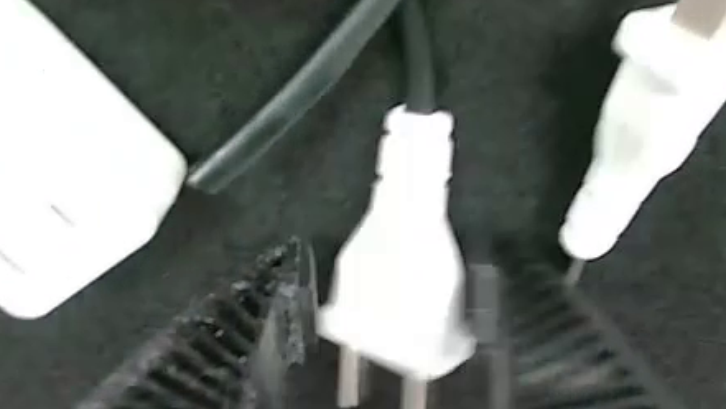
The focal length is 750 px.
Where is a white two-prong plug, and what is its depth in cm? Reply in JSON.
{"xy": [395, 299], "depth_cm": 11.9}
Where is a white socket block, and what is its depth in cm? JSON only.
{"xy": [10, 117], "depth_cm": 9.6}
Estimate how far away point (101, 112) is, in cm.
10.5
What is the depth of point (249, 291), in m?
0.111
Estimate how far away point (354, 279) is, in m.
0.121
